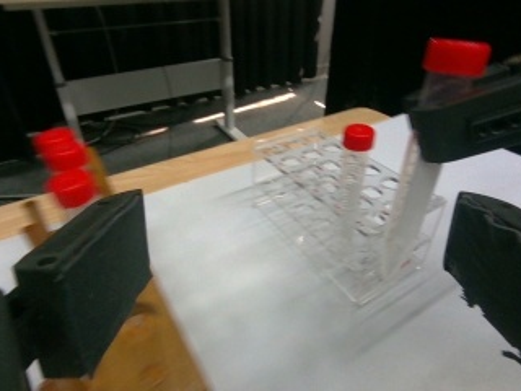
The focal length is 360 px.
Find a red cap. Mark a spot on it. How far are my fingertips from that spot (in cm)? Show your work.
Where the fingertips would meet: at (293, 219), depth ≈ 11.4 cm
Red cap: at (456, 57), depth ≈ 12.5 cm
Forward = object depth - fingertip depth = 12.5 - 11.4 = 1.1 cm
Right of the fingertips ≈ 5.9 cm
Down from the fingertips ≈ -5.7 cm
Total distance = sqrt(forward^2 + right^2 + down^2) = sqrt(1.1^2 + 5.9^2 + (-5.7)^2) = 8.3 cm
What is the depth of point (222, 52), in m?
1.72
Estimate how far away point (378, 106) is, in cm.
152.1
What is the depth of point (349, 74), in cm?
146.9
